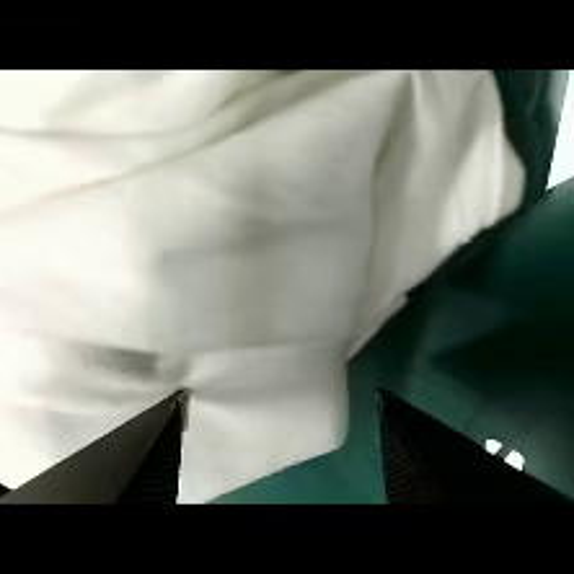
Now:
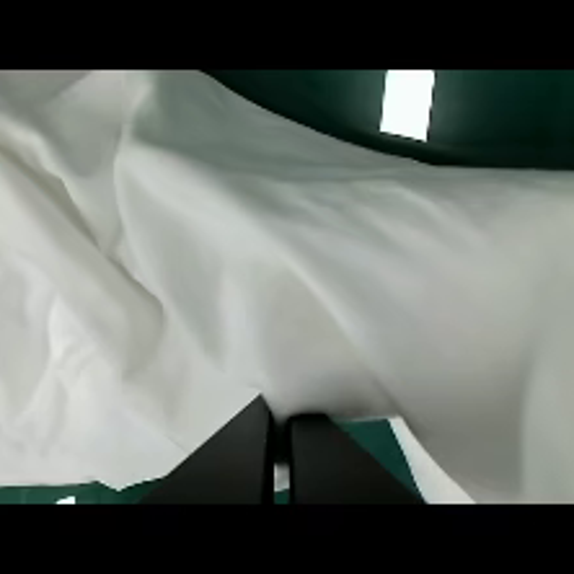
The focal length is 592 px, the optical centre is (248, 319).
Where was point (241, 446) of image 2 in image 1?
on the gripper
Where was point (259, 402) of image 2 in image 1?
on the gripper
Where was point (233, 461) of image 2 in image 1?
on the gripper
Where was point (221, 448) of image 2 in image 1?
on the gripper
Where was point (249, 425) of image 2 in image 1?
on the gripper
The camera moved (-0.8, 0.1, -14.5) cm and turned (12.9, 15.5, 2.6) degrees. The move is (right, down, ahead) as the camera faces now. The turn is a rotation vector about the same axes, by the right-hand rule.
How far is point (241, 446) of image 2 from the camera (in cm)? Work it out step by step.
Match in image 1: it moves with the camera, so can't triangulate
Depth ≈ 12.8 cm
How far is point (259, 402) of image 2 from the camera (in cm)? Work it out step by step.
Match in image 1: it moves with the camera, so can't triangulate
Depth ≈ 15.4 cm
